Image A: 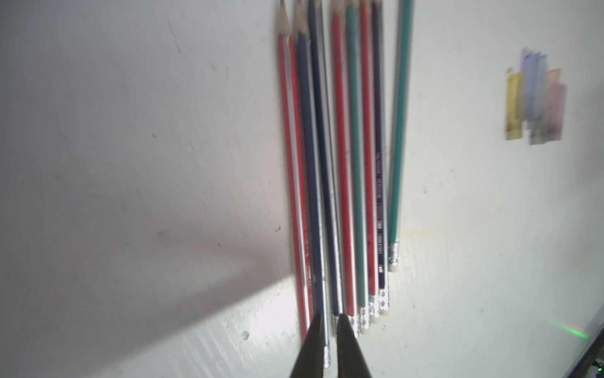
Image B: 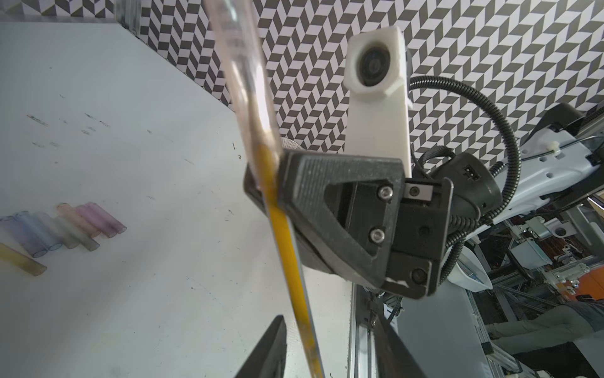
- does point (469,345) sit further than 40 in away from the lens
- Nope.
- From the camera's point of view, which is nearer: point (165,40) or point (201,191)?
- Point (201,191).
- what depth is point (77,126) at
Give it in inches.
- 12.1 in.
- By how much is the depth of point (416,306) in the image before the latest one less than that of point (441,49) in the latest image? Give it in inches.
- 11.9 in.
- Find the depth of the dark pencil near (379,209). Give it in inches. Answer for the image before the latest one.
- 5.4 in.
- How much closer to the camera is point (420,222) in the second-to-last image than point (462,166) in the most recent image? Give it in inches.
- 1.3 in.
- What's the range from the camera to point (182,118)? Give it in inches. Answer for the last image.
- 17.3 in.
